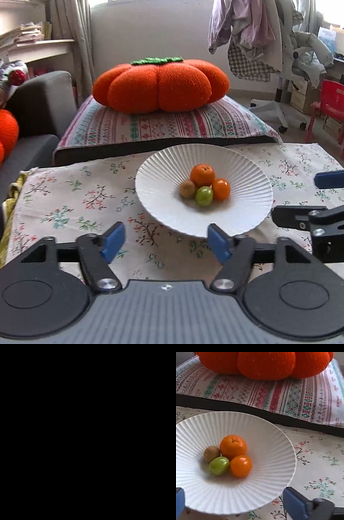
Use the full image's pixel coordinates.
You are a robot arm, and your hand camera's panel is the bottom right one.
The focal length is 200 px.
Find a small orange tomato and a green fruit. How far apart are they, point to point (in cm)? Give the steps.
Small orange tomato: at (241, 466), depth ≈ 29.0 cm
Green fruit: at (218, 465), depth ≈ 29.2 cm
Difference across the image ≈ 3.3 cm
Depth difference = 29.2 - 29.0 = 0.2 cm
Straight-line distance = √(difference across the image² + depth difference²) = √(3.3² + 0.2²) = 3.3 cm
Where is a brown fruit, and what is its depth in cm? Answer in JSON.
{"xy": [212, 454], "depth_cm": 31.3}
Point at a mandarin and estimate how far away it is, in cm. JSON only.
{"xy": [233, 446], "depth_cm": 30.8}
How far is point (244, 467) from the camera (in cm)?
29.1
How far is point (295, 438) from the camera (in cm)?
37.9
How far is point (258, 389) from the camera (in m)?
0.426
